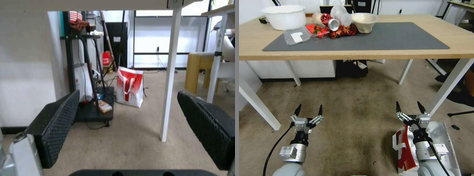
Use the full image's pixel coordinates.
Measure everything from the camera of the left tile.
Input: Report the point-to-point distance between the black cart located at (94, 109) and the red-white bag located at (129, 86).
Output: 43.7 centimetres
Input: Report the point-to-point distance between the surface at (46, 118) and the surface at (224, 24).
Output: 149.0 centimetres
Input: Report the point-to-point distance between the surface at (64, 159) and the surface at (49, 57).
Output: 53.6 centimetres
